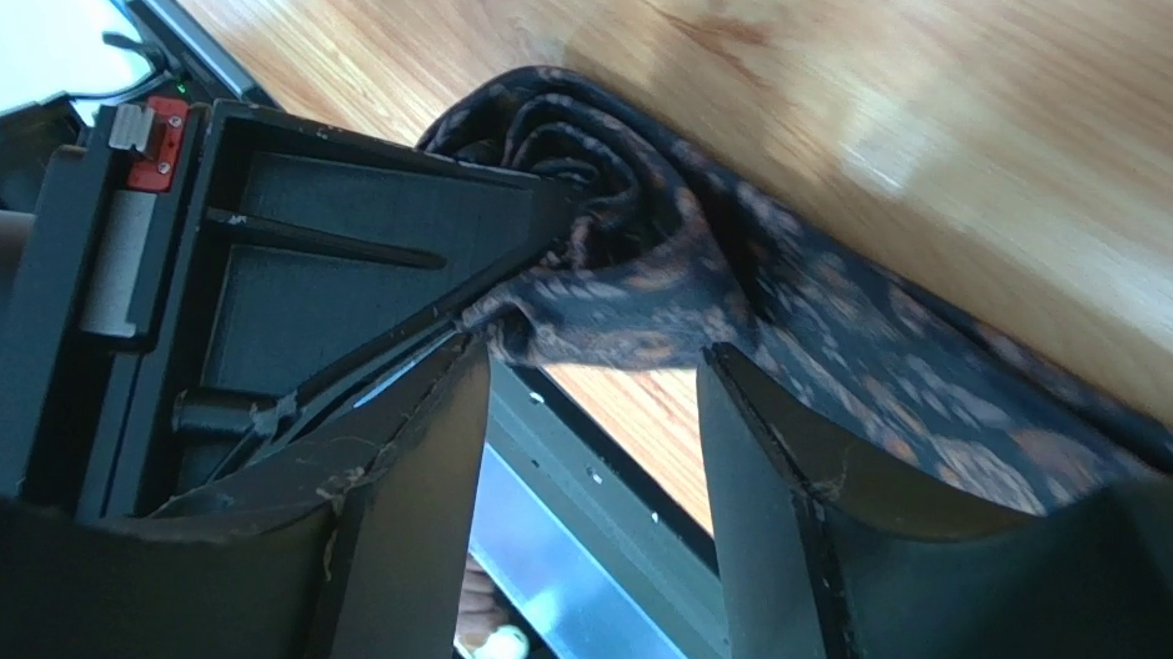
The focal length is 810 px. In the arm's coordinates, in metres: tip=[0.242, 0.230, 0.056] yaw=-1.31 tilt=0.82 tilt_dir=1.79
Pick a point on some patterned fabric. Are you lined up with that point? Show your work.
Patterned fabric: at (692, 267)
Going straight down, the gripper lands at: (656, 299)
Error right in the picture: about 0.001 m
Error up in the picture: about 0.005 m
Picture right, in the arm's axes = (cos(yaw), sin(yaw)) = (cos(-1.31), sin(-1.31)) = (0.258, -0.966)
Picture up, in the arm's axes = (-sin(yaw), cos(yaw)) = (0.966, 0.258)
Move = error right * picture right + error up * picture up = 0.001 * (0.258, -0.966) + 0.005 * (0.966, 0.258) = (0.005, 0.000) m
New position = tip + move = (0.242, 0.230) + (0.005, 0.000) = (0.247, 0.230) m
Distance to move = sqrt(0.005^2 + 0.000^2) = 0.005 m
Lined up (within 0.02 m)? 0.005 < 0.02, so yes
